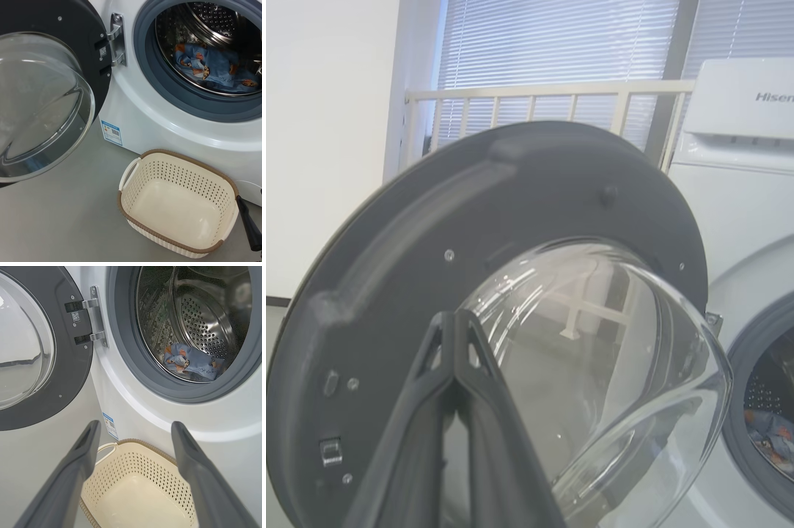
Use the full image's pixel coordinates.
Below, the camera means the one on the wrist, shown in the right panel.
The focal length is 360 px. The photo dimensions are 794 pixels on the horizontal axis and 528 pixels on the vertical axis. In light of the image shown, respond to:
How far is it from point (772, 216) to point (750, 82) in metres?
0.158

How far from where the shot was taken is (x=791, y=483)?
1.735ft

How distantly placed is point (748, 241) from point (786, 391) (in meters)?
0.415

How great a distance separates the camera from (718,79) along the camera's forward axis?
46.5cm

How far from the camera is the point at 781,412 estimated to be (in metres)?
0.666

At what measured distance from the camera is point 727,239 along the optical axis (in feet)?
1.554

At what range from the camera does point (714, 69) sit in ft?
1.527

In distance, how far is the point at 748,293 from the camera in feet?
1.572

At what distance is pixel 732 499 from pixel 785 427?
6.58 inches

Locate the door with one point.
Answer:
(437, 242)

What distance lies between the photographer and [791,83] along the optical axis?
433mm

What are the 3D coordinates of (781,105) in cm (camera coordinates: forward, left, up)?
(43.6, -27.8, 17.7)

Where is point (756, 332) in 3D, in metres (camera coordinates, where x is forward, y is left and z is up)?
(0.479, -0.270, -0.083)

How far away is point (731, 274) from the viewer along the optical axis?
0.484 m

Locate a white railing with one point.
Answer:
[545,92]
